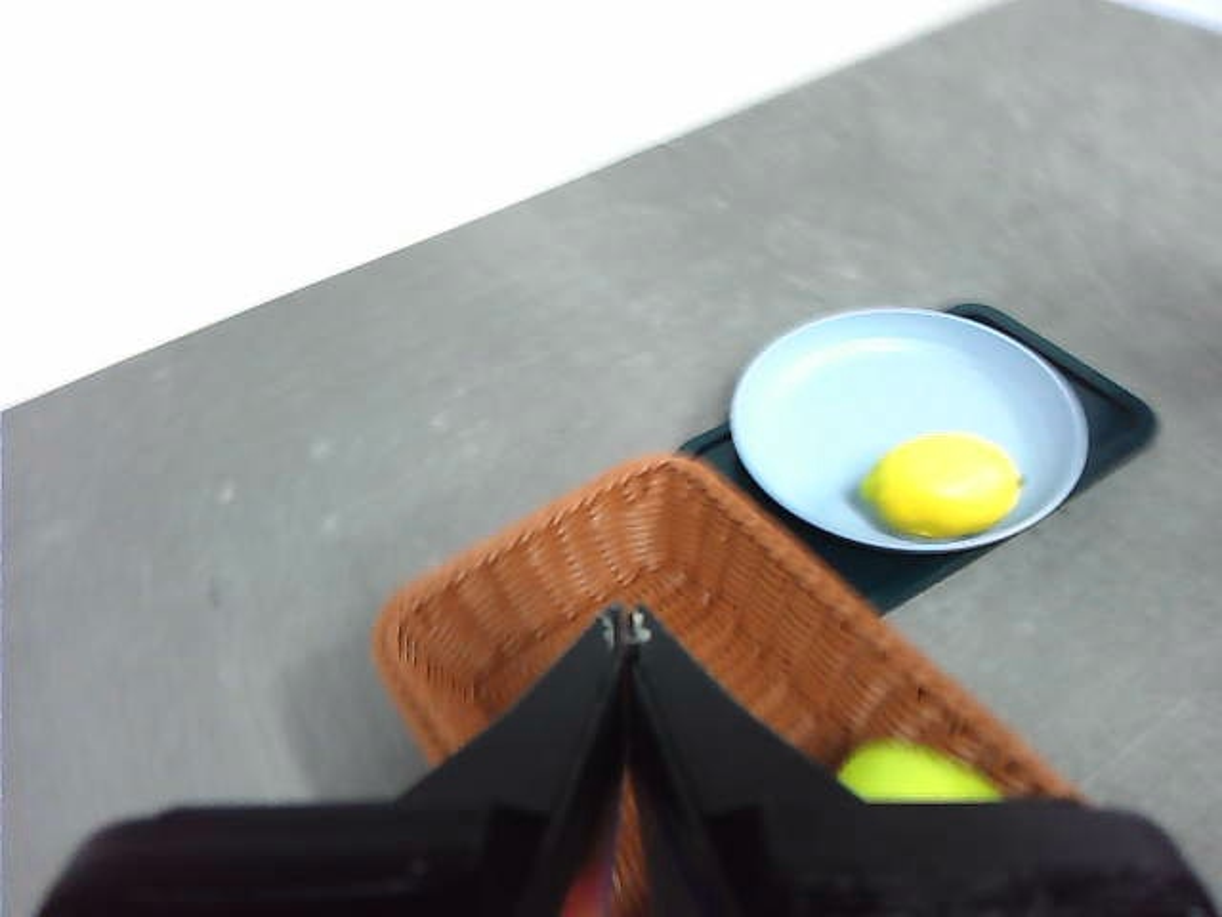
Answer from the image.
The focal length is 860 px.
If both were moved onto an empty tray, which would take up less of its surface, the plate at (854, 383) or the lemon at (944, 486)? The lemon.
If the goal is to get the lemon farther from the photo's vertical midline, should I tap its left or right side? Left.
Gust hitting the lemon on its outward-facing side: would it move right or left in the photo? Left.
